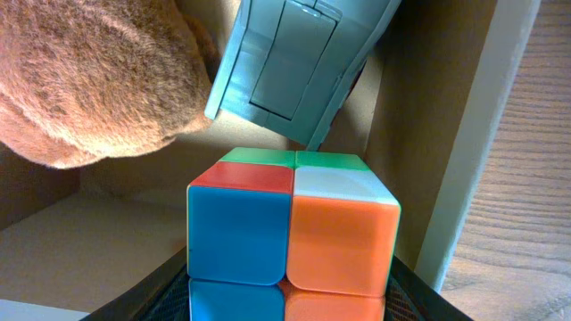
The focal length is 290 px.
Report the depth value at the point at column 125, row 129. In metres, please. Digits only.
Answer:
0.105
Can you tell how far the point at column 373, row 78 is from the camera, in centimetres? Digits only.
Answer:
16.2
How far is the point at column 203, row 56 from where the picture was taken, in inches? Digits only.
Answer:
5.8
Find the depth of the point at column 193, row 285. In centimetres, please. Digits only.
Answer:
7.5
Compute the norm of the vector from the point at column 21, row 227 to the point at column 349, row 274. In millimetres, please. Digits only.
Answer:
166
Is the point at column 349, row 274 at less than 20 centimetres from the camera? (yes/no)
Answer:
yes
